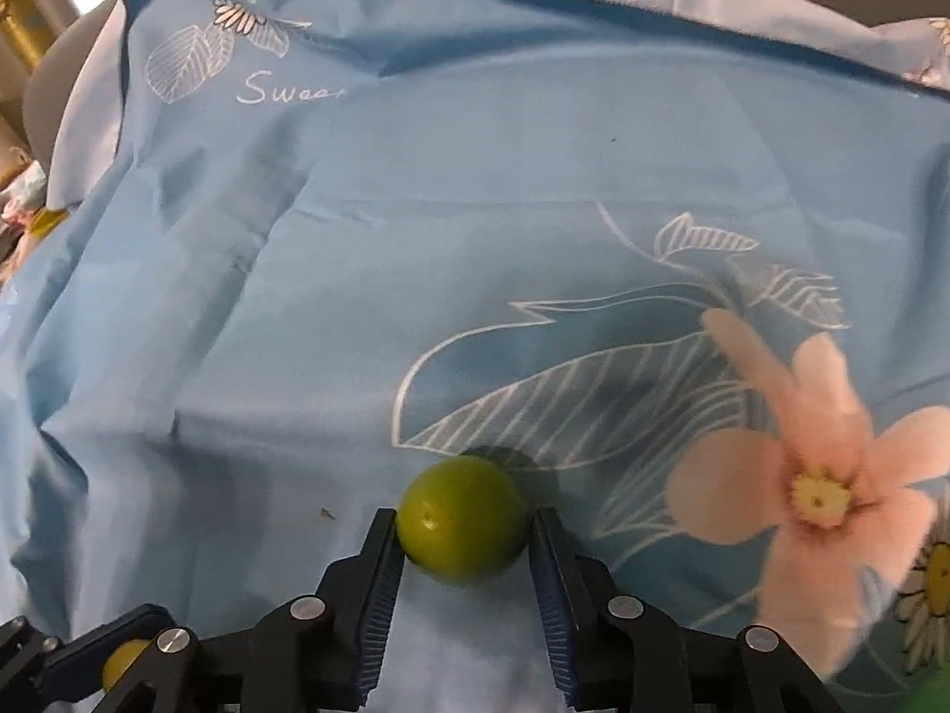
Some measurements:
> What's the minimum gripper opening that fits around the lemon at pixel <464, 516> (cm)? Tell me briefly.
I'd say 3.1 centimeters.
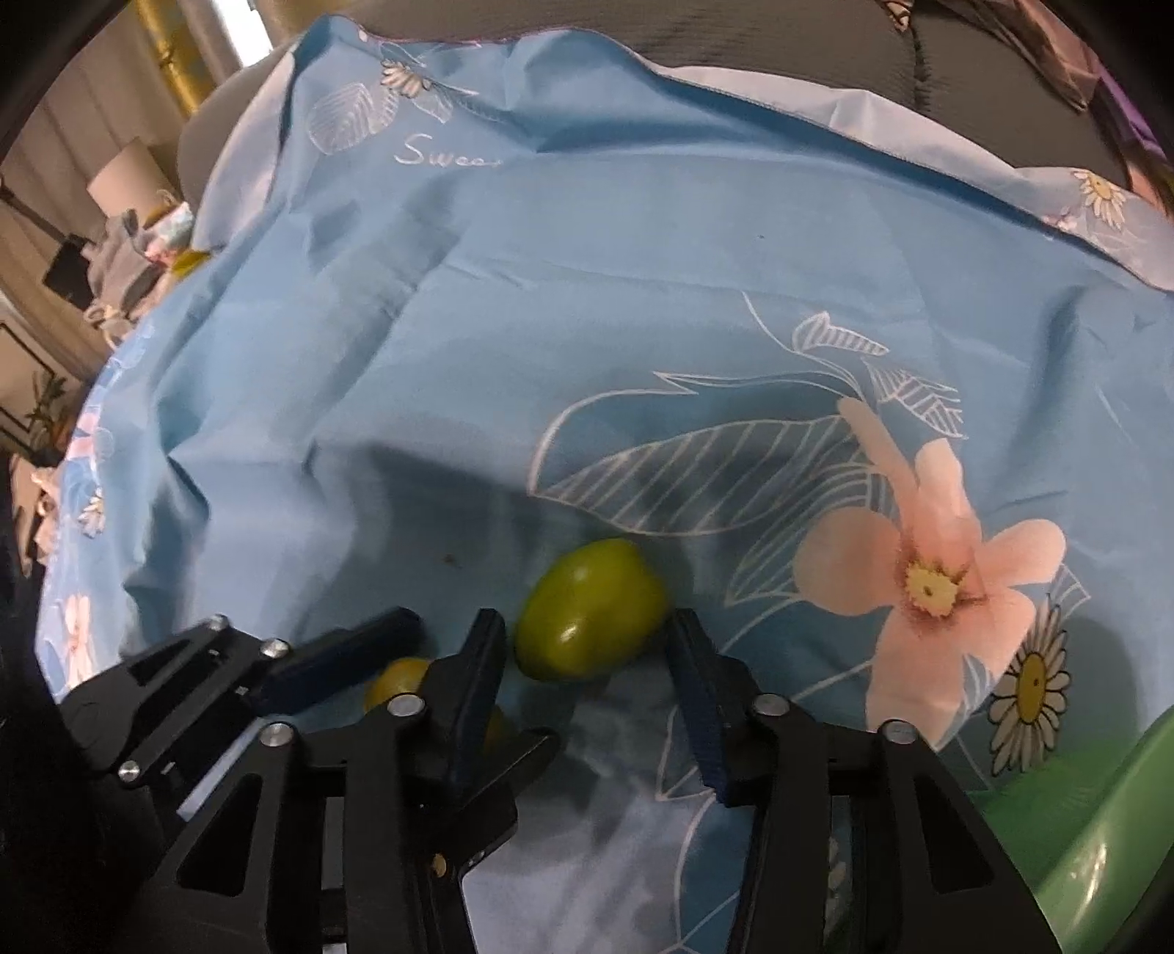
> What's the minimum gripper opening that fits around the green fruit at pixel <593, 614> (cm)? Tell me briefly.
I'd say 4.2 centimeters.
